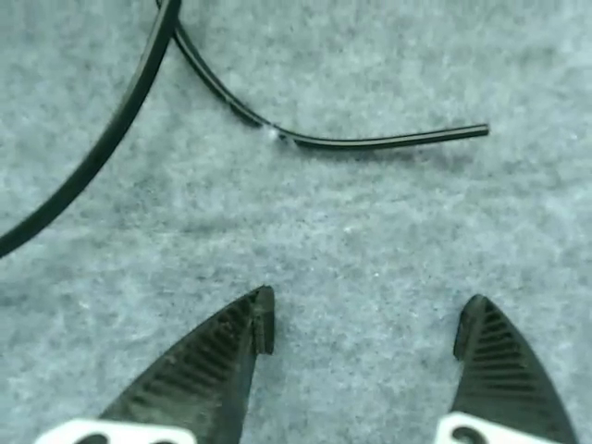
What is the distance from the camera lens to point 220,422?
7.8 cm

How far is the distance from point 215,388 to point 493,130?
99 millimetres

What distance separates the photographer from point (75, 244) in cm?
12.7

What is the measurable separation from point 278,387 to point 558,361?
0.257 feet

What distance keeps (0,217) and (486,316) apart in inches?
5.66

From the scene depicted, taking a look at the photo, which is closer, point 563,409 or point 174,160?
point 563,409

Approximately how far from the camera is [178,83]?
126mm

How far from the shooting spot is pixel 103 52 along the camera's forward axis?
128 millimetres

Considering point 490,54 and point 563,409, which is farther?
point 490,54

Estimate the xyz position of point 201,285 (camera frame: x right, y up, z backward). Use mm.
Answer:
(-31, -18, -123)

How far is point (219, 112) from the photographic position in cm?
12.5

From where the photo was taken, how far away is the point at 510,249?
0.12 meters

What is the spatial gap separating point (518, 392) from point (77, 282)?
0.395 feet

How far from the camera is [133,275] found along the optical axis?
0.410ft

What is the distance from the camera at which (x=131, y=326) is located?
125 mm

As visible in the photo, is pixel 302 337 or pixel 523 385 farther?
pixel 302 337

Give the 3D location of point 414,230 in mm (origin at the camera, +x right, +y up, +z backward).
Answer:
(31, -2, -120)

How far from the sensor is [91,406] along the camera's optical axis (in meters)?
0.12

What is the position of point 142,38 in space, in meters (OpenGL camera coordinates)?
(-0.049, 0.056, -0.127)

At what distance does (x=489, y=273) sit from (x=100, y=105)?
0.12 metres
